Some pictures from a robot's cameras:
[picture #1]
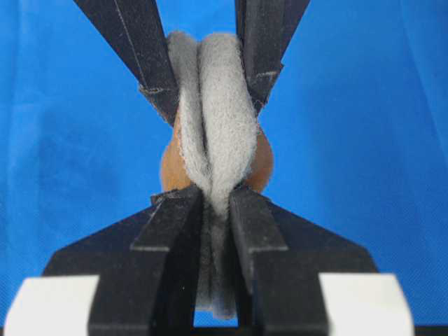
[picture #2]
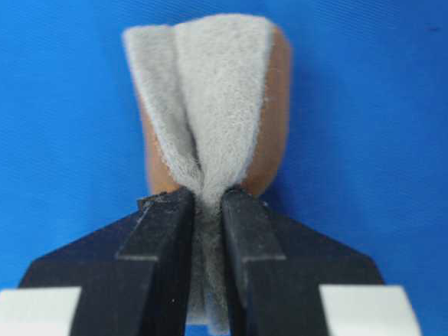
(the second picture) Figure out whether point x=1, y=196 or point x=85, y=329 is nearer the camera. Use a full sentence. Measured from the camera, the closer of point x=85, y=329 and point x=1, y=196 is point x=85, y=329.
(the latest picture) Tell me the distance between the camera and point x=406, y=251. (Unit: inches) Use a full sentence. Measured from the camera, point x=406, y=251 is 6.5 in away.
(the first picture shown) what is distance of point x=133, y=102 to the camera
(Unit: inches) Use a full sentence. Looking through the camera, point x=133, y=102 is about 12.6 in away.
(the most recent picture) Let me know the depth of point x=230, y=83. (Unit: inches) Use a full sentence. Seen from the camera, point x=230, y=83 lies at a depth of 6.0 in.
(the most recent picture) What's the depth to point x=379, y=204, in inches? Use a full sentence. From the lens, point x=379, y=204 is about 6.5 in away.
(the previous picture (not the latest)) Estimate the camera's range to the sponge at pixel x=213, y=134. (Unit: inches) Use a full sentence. The camera sees the sponge at pixel x=213, y=134 at a depth of 5.9 in.
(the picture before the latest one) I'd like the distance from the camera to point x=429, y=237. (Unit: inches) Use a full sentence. Relative to the camera, point x=429, y=237 sits at a depth of 10.9 in.
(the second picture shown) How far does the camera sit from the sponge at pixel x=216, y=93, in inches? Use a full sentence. The sponge at pixel x=216, y=93 appears at a camera distance of 6.1 in.
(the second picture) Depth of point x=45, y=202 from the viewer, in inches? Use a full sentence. The scene depth at point x=45, y=202 is 6.4 in.
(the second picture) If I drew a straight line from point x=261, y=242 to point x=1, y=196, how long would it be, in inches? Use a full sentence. Going straight from point x=261, y=242 to point x=1, y=196 covers 4.2 in.
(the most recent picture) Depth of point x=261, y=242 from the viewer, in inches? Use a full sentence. The estimated depth of point x=261, y=242 from the camera is 3.6 in.
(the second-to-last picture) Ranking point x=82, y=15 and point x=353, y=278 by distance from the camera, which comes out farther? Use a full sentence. As for point x=82, y=15 and point x=353, y=278, the farther away is point x=82, y=15.
